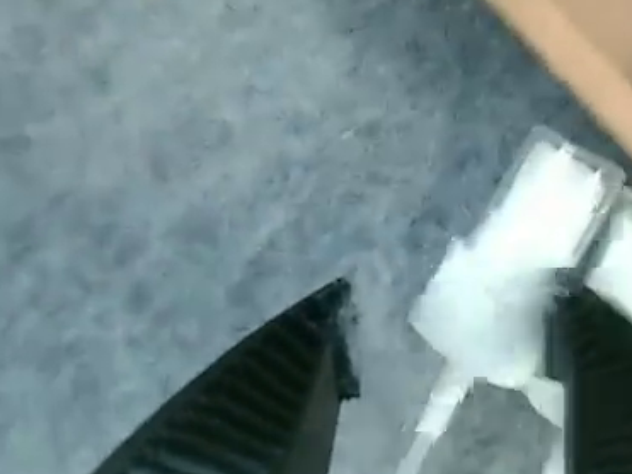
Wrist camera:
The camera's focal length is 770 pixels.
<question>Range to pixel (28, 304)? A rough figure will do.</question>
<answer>Roughly 16 cm from the viewpoint.</answer>
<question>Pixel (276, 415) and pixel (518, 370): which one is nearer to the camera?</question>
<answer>Pretty sure it's pixel (276, 415).</answer>
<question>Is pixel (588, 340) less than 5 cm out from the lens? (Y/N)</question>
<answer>N</answer>
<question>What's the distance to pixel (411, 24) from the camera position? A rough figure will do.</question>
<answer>About 13 cm.</answer>
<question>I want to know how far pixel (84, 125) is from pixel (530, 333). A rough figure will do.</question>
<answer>That's roughly 9 cm.</answer>
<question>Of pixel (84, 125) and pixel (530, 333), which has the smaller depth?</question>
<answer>Pretty sure it's pixel (530, 333).</answer>
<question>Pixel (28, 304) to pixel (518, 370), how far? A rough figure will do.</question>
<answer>It comes to 10 cm.</answer>
